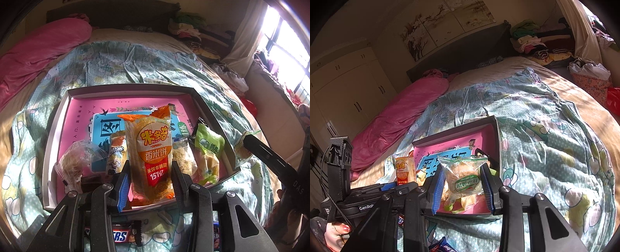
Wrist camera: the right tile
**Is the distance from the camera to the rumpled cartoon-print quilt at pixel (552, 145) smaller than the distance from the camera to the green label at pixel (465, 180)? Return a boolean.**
false

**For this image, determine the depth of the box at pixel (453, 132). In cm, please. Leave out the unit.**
34.0

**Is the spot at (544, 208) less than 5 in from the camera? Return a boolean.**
true

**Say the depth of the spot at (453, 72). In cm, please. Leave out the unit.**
192.6

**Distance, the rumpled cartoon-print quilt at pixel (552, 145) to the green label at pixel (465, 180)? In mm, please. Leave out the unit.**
169

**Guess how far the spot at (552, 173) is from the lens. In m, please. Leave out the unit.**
0.149

